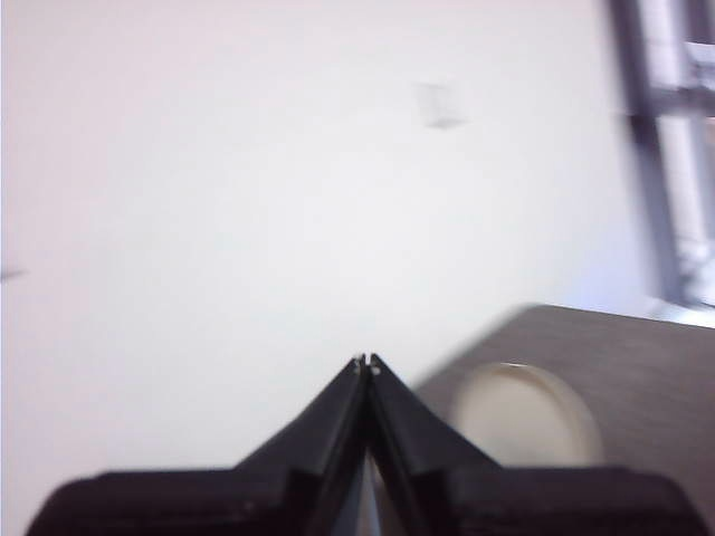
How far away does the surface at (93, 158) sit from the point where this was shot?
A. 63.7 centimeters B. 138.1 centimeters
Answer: A
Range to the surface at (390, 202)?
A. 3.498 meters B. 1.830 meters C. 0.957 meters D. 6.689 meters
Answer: C
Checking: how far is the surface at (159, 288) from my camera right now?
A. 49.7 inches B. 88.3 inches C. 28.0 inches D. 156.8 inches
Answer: C
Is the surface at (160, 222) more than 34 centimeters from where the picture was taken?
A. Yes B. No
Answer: A
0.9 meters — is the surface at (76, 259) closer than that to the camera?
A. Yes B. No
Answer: A
